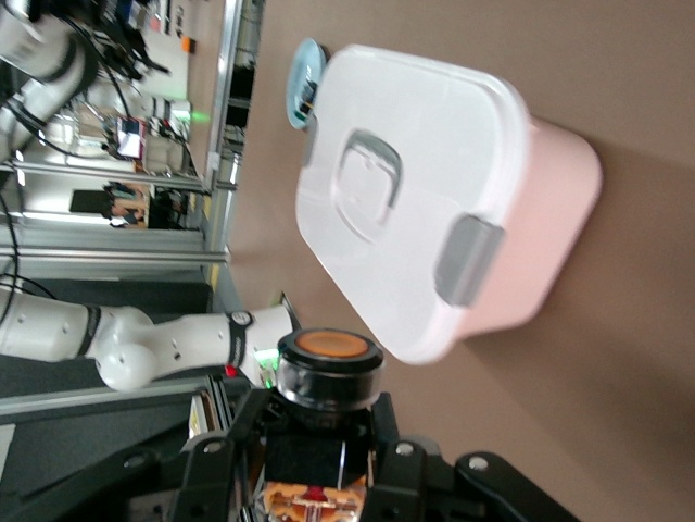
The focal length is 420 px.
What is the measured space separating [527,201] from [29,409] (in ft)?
6.068

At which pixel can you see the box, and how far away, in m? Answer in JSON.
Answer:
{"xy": [434, 196], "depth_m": 0.331}

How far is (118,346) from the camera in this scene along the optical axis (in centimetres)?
79.1

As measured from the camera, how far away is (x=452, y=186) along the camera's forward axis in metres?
0.314

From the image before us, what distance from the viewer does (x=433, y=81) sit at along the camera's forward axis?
335mm

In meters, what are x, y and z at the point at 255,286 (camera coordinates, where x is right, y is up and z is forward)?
(-0.278, -0.070, 1.241)

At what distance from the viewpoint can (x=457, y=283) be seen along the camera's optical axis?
12.15 inches

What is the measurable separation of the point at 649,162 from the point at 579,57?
0.409 feet

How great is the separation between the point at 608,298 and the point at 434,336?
0.510ft

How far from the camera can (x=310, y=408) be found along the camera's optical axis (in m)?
0.123

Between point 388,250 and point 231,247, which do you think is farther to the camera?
point 231,247

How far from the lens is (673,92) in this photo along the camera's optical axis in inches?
12.42

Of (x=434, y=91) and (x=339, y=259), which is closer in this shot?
(x=434, y=91)

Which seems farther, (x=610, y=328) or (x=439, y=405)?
(x=439, y=405)

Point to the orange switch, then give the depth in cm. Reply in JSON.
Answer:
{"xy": [328, 370], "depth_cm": 12.1}

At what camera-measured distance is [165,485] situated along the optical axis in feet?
0.356

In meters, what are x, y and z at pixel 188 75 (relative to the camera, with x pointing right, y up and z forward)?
(-1.037, 1.200, 2.677)

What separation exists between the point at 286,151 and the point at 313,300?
0.398 metres

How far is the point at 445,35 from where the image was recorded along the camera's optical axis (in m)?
0.541
